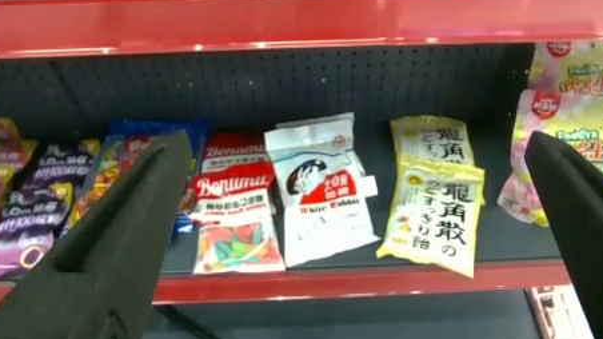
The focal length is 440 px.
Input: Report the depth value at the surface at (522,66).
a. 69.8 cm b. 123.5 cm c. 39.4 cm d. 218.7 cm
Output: a
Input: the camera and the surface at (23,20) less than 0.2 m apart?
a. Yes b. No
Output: b
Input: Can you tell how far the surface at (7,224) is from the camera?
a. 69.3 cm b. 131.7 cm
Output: a
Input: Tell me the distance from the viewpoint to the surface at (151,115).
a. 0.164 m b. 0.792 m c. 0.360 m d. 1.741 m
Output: b
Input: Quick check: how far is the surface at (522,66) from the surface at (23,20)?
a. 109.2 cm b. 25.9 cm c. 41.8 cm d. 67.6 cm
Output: d
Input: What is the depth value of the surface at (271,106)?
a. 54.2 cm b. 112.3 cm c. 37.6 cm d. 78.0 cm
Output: d
